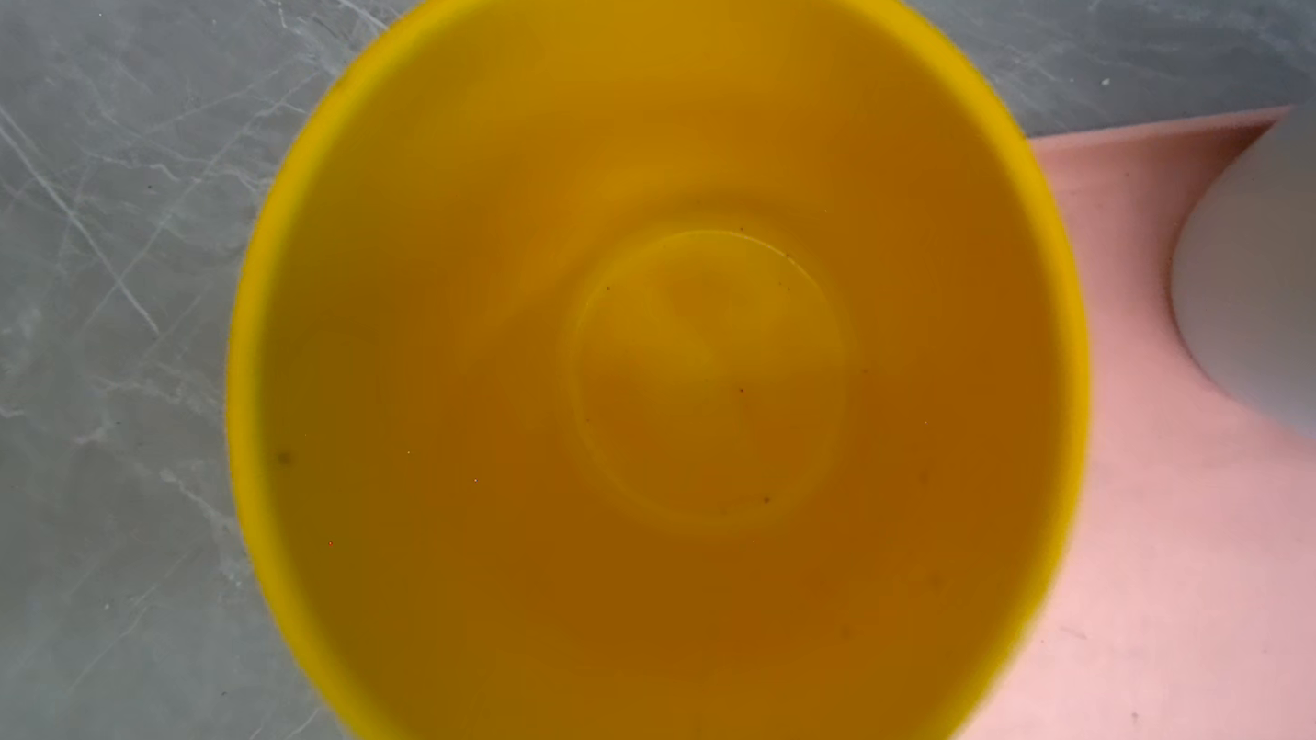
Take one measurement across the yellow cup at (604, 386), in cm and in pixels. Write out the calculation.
Real size ≈ 8.1 cm
Opposite edges: (232, 336), (1081, 450)
Size in pixels = √((1081 - 232)² + (450 - 336)²) = 857 px
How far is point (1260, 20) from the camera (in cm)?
15.3
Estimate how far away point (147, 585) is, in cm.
16.9
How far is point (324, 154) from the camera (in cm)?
6.0
